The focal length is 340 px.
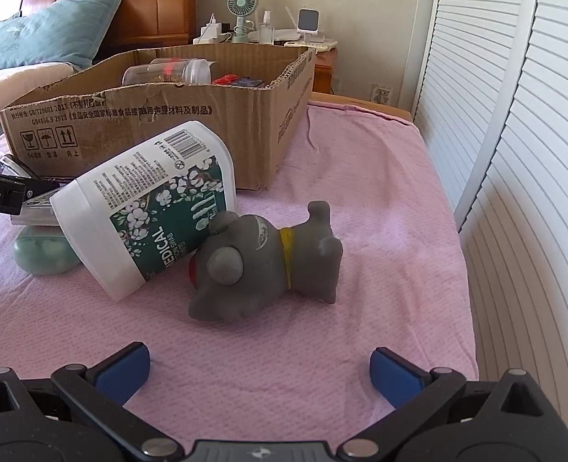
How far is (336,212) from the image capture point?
23.1 centimetres

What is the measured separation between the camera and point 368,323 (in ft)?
0.53

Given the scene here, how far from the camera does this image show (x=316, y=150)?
0.31m

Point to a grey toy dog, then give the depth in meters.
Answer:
(268,262), 0.143 meters

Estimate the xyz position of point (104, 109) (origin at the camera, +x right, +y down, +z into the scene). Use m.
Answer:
(-0.122, -0.088, 0.204)

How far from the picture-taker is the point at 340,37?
3.718ft

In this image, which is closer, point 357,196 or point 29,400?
point 29,400

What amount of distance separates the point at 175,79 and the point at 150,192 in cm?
25.2

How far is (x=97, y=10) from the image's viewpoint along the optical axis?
85.6 centimetres

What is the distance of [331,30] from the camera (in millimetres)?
1120

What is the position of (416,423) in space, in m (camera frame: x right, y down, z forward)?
(0.029, 0.040, 0.060)

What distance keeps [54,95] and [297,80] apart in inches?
9.74

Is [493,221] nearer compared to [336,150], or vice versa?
[336,150]

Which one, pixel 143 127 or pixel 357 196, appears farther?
pixel 357 196

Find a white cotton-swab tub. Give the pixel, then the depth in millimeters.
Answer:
(149, 203), 135 millimeters

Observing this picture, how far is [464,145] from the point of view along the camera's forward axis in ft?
2.31

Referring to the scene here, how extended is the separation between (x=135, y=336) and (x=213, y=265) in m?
0.05

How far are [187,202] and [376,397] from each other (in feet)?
0.39

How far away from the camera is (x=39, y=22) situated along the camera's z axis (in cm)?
80.2
